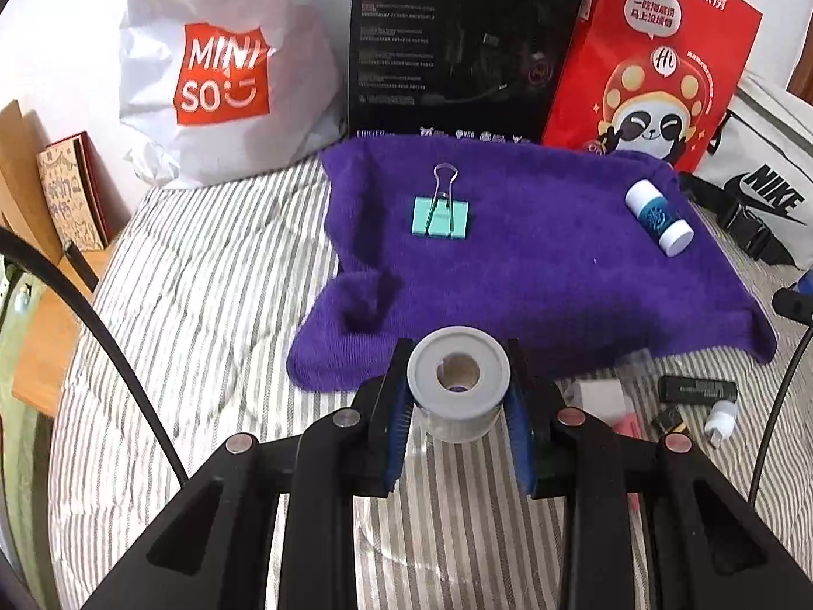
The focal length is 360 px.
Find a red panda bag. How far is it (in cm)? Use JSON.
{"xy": [662, 43], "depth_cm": 27.7}
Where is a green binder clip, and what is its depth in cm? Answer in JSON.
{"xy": [438, 217], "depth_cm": 27.2}
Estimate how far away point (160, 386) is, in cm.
16.3
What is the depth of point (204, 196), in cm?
27.8
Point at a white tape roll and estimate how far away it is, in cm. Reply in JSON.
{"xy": [457, 370], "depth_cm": 10.2}
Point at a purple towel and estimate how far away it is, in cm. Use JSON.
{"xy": [555, 267], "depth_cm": 27.2}
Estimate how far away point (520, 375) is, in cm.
9.6
